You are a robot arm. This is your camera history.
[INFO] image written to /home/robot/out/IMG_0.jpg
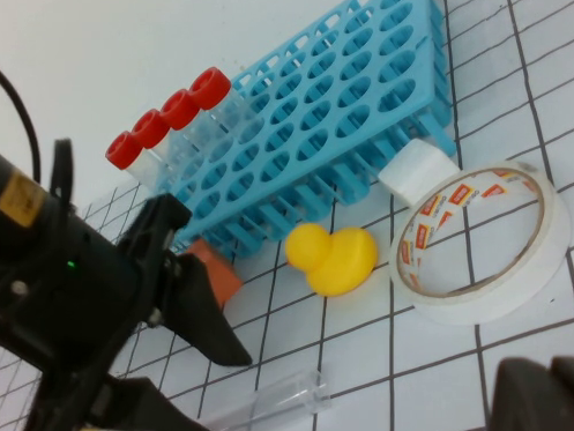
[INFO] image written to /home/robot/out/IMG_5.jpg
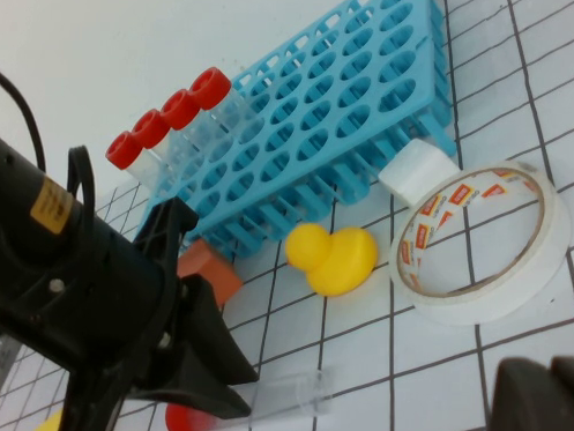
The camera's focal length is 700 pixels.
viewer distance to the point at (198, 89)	52.2 cm
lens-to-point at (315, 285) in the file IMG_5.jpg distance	41.8 cm
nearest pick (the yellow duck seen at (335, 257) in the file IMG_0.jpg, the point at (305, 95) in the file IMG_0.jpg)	the yellow duck seen at (335, 257) in the file IMG_0.jpg
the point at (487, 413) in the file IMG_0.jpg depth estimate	30.9 cm
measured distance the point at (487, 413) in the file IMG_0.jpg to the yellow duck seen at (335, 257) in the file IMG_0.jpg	13.1 cm
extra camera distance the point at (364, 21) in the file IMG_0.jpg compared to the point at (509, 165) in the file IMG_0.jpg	15.7 cm
